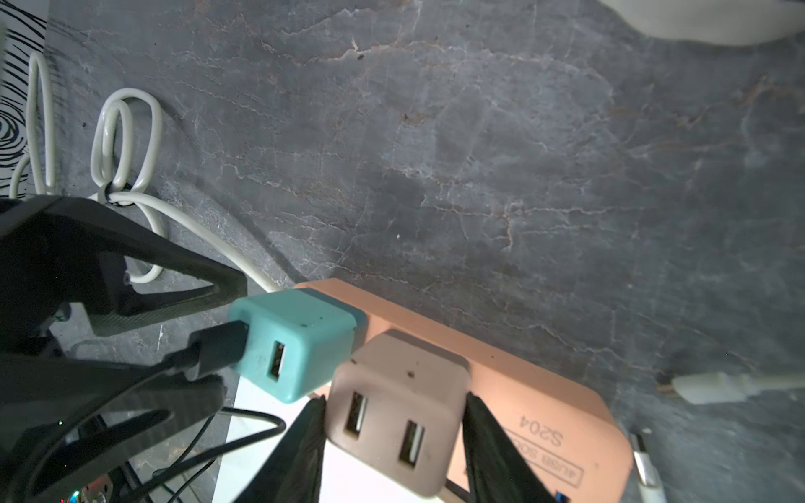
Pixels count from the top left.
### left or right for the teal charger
Going by the photo, left.

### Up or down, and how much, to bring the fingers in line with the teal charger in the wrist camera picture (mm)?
Roughly 21 millimeters up.

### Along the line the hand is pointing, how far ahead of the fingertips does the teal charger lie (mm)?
That'd be 14 millimeters.

